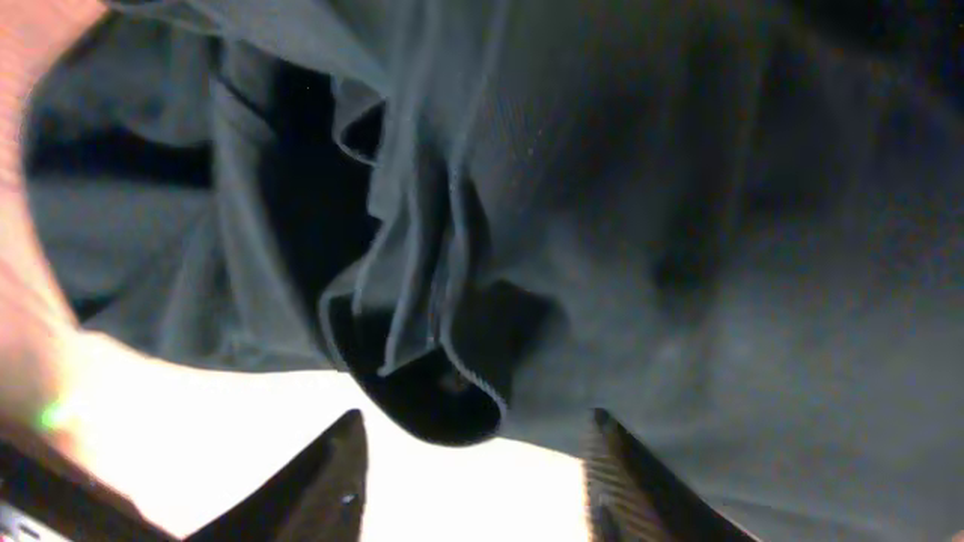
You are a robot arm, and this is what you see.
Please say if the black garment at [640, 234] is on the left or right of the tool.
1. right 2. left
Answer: 1
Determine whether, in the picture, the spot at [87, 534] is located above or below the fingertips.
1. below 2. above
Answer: 1
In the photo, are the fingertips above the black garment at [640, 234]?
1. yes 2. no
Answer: 2
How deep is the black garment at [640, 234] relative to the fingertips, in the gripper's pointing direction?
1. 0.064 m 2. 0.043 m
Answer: 2
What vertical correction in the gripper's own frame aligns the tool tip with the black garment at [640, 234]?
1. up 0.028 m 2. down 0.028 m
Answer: 1
